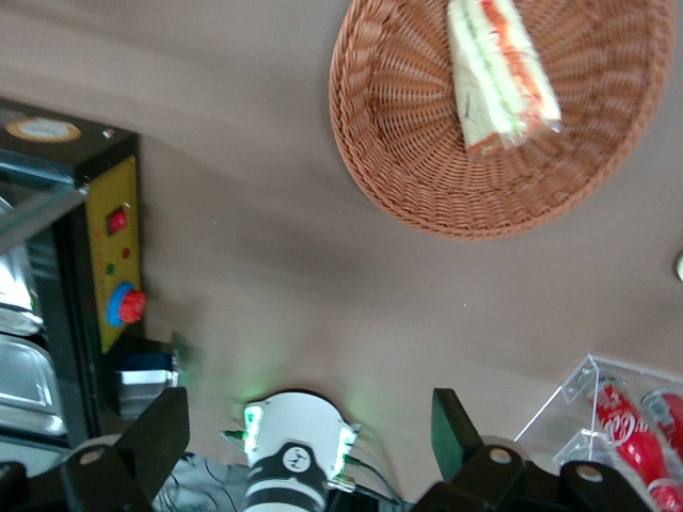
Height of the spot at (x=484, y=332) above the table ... 0 millimeters
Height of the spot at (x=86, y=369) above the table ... 126 millimeters
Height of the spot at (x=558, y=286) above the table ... 0 millimeters
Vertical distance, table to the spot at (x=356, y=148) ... 51 millimeters
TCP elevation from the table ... 347 millimeters
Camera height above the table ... 457 millimeters
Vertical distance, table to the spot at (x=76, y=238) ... 125 millimeters
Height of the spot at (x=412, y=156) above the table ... 18 millimeters
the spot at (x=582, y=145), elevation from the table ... 25 millimeters
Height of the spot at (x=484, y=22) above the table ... 54 millimeters
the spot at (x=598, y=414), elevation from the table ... 69 millimeters
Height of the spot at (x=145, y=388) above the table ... 73 millimeters
